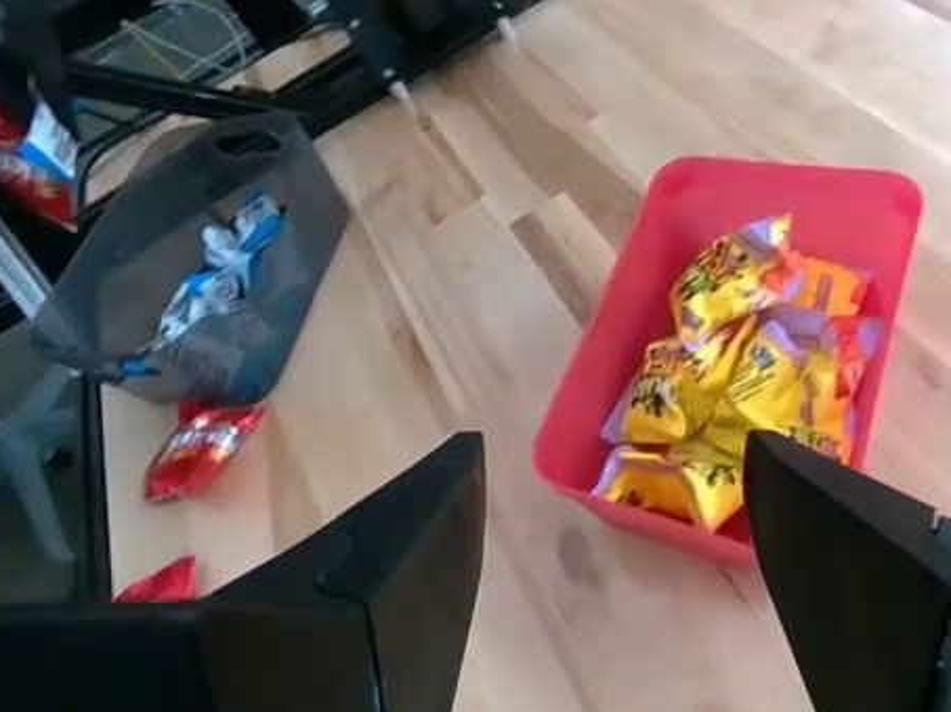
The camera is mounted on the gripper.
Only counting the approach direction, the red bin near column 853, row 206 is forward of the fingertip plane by 9.1 in.
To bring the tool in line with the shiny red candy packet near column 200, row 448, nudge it left.
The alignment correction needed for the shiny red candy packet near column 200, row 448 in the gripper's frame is 9.1 in to the left and 5.9 in down.
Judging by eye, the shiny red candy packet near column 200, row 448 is 16.2 in from the camera.
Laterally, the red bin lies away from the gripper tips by 5.1 in to the right.
